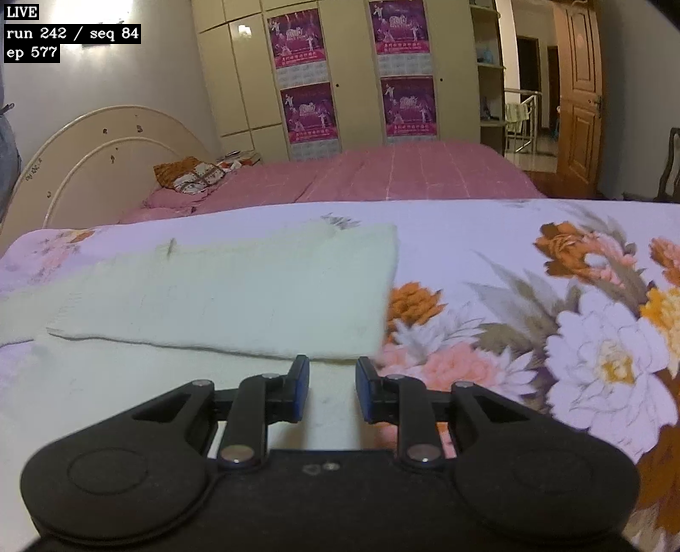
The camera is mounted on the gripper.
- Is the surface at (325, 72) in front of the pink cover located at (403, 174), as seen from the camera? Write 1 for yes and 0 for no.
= 0
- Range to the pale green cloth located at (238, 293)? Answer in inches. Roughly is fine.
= 11
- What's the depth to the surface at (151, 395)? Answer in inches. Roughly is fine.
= 8
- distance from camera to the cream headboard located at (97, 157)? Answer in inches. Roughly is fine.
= 45
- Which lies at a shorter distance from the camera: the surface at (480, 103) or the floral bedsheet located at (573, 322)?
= floral bedsheet located at (573, 322)
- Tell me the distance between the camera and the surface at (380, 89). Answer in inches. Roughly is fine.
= 79
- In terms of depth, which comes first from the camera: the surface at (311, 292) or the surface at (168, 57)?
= surface at (311, 292)
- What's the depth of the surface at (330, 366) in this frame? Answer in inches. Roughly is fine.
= 8
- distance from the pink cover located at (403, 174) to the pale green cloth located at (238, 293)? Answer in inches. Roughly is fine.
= 47
